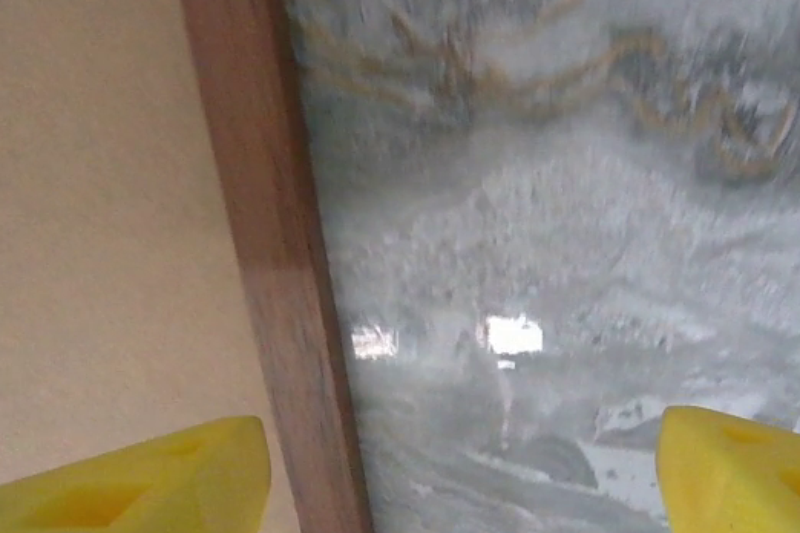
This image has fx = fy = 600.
Prompt: Are the gripper fingertips closer than 5 centimetres to the board located at (71, 230)? Reply YES or NO.
Response: NO

